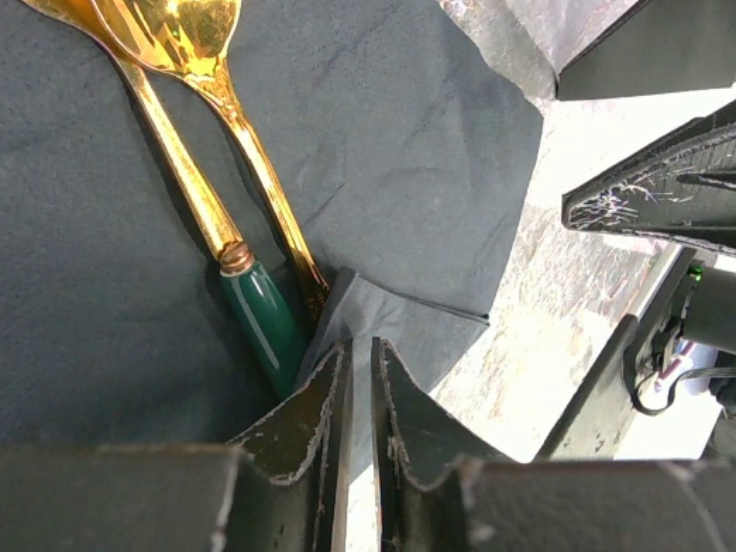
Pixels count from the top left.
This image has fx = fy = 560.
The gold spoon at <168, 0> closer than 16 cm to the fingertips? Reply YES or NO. YES
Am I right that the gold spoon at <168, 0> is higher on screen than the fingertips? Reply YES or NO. YES
